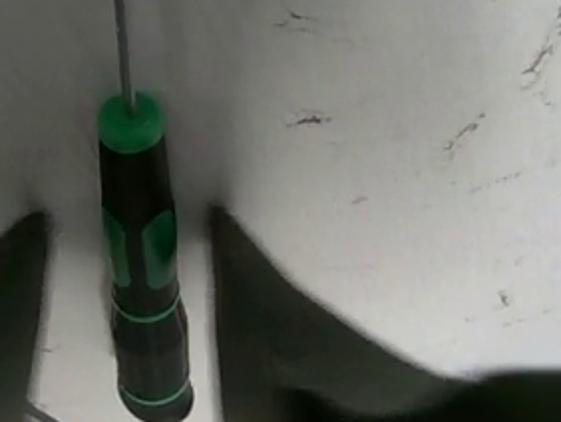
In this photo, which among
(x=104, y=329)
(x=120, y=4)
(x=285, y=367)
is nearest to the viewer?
(x=285, y=367)

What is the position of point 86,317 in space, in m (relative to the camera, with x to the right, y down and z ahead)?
(-0.045, 0.025, 0.178)

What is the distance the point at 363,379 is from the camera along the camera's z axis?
7.6cm

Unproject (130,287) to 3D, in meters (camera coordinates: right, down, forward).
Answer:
(-0.027, 0.014, 0.141)

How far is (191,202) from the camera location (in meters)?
0.141

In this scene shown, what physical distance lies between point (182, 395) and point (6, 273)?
0.082 metres

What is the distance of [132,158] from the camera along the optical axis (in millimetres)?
117

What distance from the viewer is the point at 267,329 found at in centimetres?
9.1

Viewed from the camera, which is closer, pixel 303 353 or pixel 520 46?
pixel 303 353

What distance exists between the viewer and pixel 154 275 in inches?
5.49

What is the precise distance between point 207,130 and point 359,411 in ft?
0.278

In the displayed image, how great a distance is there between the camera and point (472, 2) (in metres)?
0.108

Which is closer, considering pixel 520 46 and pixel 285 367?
pixel 285 367

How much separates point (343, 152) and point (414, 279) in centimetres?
5.2

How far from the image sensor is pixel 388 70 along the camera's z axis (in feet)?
0.388

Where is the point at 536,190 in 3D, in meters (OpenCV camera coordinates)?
(0.046, -0.004, 0.150)

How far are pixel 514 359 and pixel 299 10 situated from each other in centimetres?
14.3

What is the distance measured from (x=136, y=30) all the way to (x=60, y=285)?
0.077m

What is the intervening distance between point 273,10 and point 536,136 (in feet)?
0.179

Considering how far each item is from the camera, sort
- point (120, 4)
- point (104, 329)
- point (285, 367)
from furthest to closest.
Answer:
point (104, 329) → point (120, 4) → point (285, 367)

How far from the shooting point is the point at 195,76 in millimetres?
114

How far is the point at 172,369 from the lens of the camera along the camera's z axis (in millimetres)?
167
